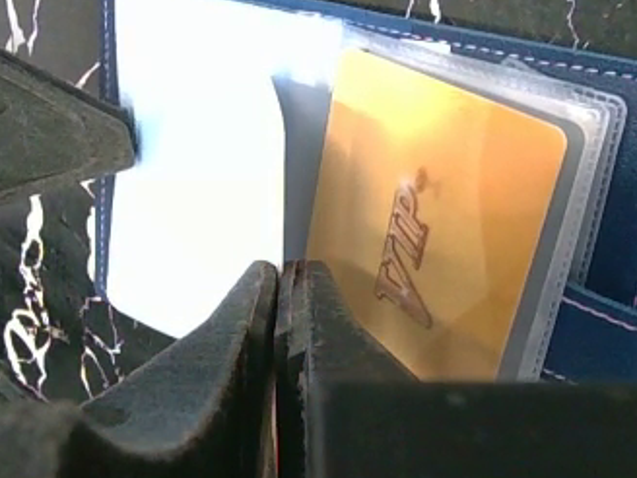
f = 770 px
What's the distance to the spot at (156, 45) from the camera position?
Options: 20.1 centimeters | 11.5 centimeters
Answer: 20.1 centimeters
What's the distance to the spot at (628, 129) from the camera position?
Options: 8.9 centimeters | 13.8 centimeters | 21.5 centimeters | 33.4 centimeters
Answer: 13.8 centimeters
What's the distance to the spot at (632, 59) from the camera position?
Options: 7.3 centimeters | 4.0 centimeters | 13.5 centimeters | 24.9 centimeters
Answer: 13.5 centimeters
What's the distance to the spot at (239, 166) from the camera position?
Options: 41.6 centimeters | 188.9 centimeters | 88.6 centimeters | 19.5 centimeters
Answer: 19.5 centimeters
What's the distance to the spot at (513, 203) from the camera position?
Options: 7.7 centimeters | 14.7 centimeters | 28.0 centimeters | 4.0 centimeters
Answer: 14.7 centimeters
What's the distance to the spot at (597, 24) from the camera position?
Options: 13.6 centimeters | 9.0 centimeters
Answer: 13.6 centimeters
